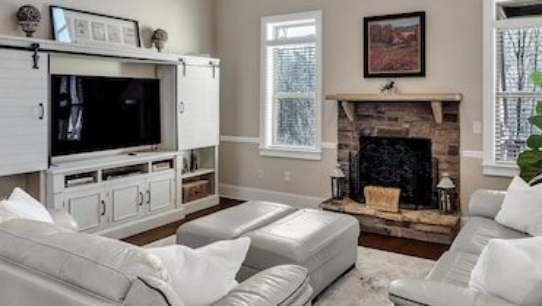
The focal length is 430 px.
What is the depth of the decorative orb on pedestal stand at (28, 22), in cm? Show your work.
Endpoints: (28, 4), (28, 37)
Actual size ≈ 31.2 cm
Size in pixels = 37 - 4 = 33 px
Depth = focal length * actual size / size in pixels = 430 * 31.2 / 33 = 406.5 cm
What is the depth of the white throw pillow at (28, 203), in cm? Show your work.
Endpoints: (11, 192), (53, 223)
Actual size ≈ 28.3 cm
Size in pixels = sqrt((53 - 11)^2 + (223 - 192)^2) = 52 px
Depth = focal length * actual size / size in pixels = 430 * 28.3 / 52 = 234.0 cm
